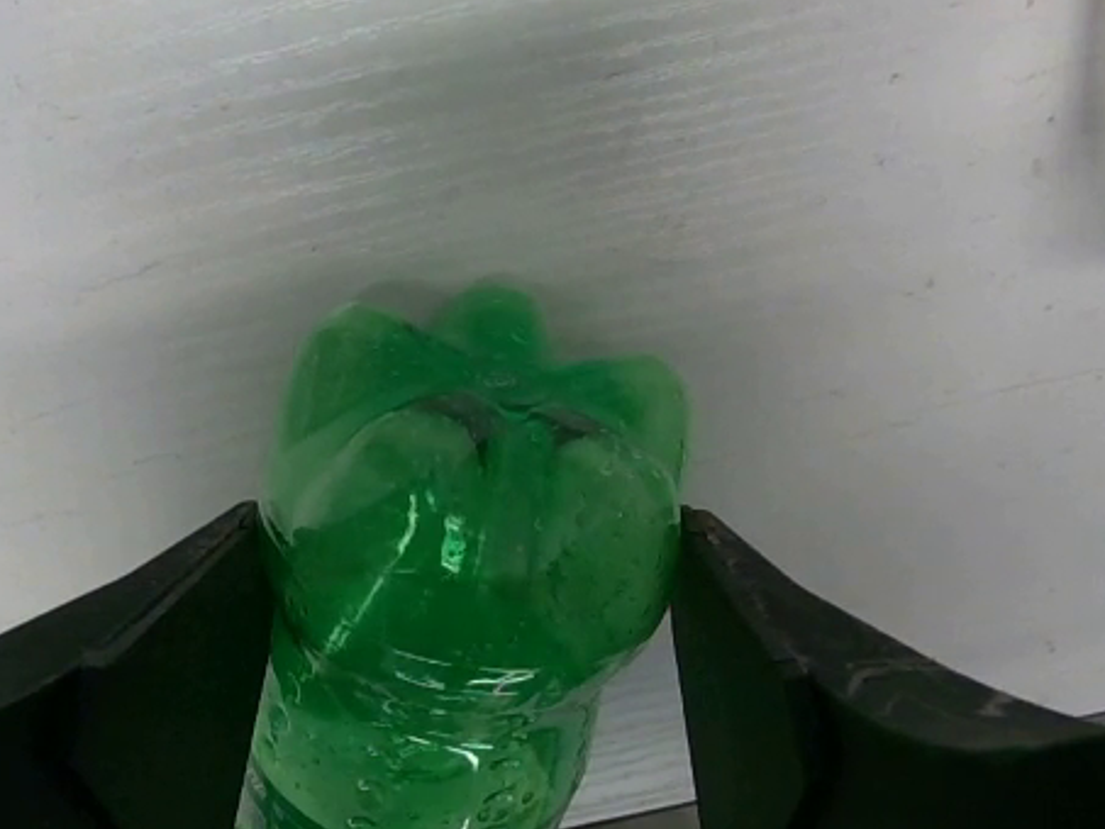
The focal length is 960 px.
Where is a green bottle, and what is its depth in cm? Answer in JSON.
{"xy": [474, 505], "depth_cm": 11.3}
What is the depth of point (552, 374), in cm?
13.4
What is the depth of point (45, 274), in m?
0.151
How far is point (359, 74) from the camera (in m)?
0.140
